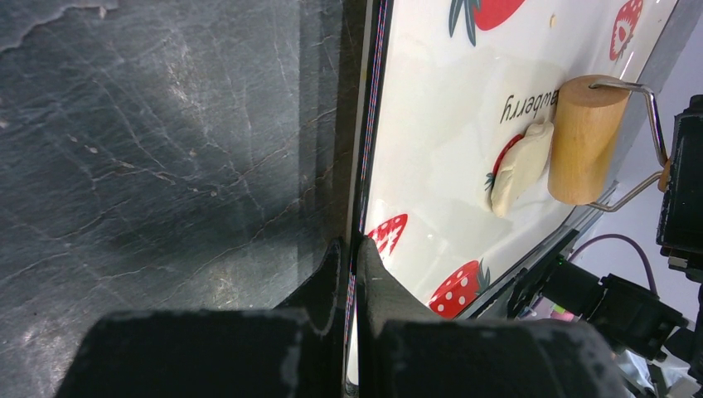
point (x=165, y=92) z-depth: 3.4 in
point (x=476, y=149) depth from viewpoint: 8.0 in
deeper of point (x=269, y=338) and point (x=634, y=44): Point (x=634, y=44)
